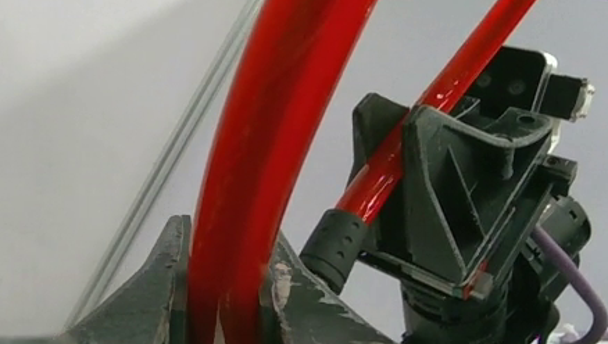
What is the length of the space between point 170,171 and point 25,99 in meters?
0.36

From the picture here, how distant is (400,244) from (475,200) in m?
0.04

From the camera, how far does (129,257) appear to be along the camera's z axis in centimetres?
111.7

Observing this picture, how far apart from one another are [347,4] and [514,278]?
306 mm

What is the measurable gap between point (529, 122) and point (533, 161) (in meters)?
0.03

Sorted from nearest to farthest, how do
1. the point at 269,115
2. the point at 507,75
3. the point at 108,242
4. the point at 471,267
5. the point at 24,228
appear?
the point at 269,115 → the point at 471,267 → the point at 507,75 → the point at 24,228 → the point at 108,242

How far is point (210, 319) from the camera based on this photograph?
0.348ft

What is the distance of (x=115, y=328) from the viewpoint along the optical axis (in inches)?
3.11

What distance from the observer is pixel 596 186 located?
2.898 ft

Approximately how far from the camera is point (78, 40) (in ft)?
2.81

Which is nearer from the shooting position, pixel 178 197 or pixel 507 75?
pixel 507 75

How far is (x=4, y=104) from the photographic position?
31.17 inches

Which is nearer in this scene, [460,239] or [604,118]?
[460,239]

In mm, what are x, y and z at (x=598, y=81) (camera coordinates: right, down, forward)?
(428, -134, 928)

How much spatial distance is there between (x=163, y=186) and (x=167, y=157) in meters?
0.06

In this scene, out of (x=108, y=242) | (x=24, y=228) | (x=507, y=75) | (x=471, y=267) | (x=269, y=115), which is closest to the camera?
(x=269, y=115)

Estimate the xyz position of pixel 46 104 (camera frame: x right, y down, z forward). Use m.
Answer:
(-0.384, -0.100, 0.851)

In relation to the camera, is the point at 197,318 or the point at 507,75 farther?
the point at 507,75

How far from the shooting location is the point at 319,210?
101.3cm

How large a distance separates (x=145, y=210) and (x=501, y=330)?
87.3 centimetres

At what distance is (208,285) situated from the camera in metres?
0.10

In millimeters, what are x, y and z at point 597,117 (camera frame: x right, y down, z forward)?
(417, -80, 912)

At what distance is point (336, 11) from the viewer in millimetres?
85
